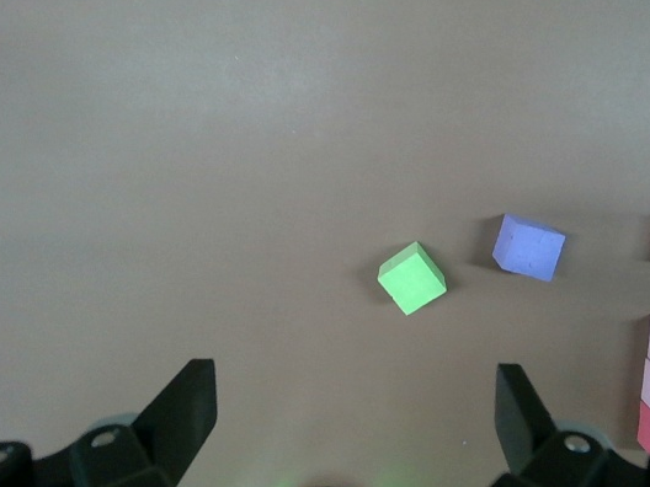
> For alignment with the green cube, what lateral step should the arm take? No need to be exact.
right: 4cm
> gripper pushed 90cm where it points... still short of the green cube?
no
